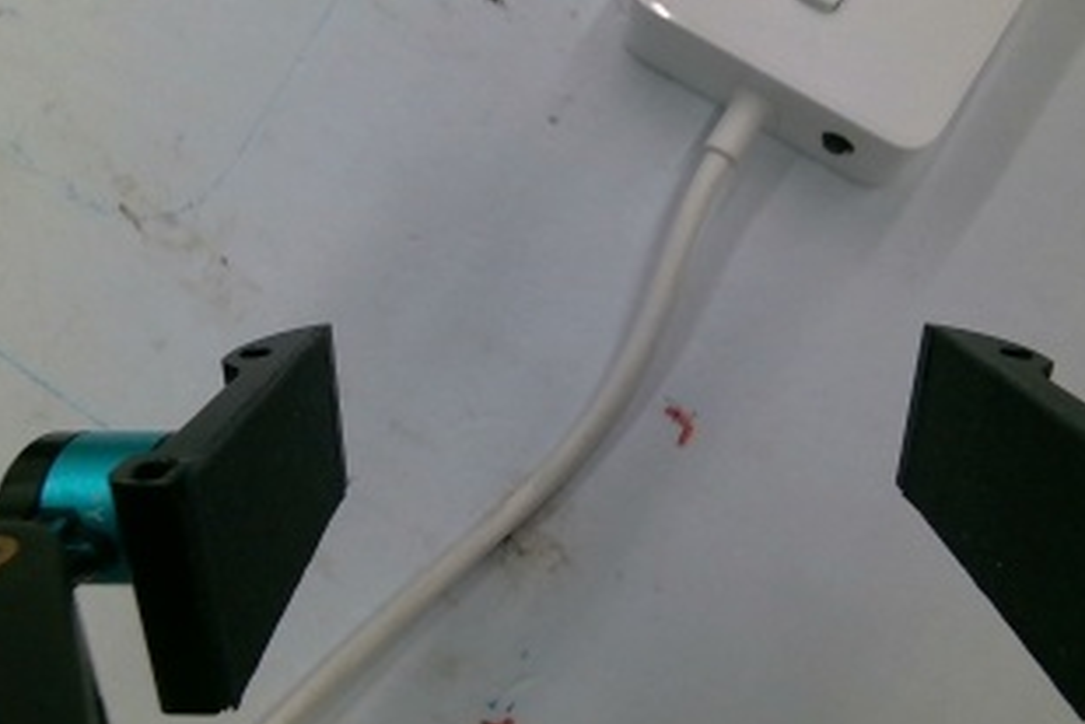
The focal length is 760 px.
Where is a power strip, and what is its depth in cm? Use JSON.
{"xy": [852, 26], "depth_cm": 18.3}
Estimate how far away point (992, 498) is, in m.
0.09
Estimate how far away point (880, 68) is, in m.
0.18
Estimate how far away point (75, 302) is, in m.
0.23
